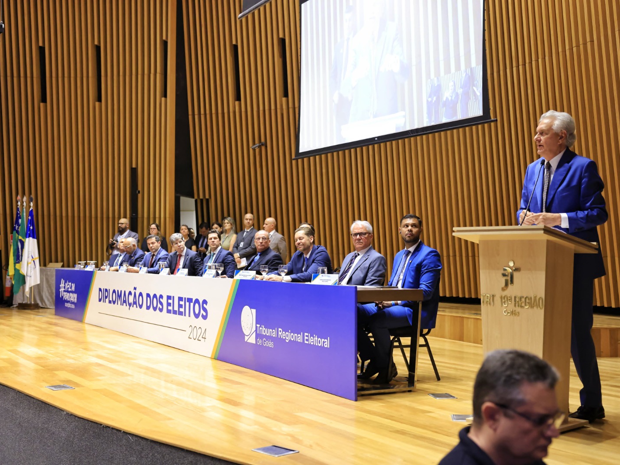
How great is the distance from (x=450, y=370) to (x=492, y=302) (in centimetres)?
195

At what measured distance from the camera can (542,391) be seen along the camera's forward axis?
876 millimetres

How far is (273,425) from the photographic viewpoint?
2.65 m

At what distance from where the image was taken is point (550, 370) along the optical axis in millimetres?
890

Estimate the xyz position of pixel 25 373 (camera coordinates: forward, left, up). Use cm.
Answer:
(392, 188, -93)

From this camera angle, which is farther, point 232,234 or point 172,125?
point 172,125

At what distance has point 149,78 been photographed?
10.0 m

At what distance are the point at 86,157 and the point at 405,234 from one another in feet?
25.3

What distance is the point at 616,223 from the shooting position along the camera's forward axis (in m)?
5.70

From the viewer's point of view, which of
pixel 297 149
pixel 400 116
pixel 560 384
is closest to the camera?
pixel 560 384

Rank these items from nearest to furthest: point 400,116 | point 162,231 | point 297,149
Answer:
point 400,116 < point 297,149 < point 162,231

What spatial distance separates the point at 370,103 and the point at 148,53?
507 centimetres

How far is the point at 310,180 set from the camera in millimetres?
8782

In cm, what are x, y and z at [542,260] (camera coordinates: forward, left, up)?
(219, -87, -11)

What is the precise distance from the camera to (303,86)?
25.2 ft

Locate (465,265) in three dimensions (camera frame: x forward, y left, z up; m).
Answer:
(7.03, -1.87, -0.40)

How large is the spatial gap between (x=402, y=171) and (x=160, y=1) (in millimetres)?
5383

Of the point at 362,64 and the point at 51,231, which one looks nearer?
the point at 362,64

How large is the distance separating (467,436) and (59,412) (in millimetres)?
2540

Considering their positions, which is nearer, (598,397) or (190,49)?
(598,397)

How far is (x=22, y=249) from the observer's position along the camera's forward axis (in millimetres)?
9076

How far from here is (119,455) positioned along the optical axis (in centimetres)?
250

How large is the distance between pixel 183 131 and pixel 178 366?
7.09 meters
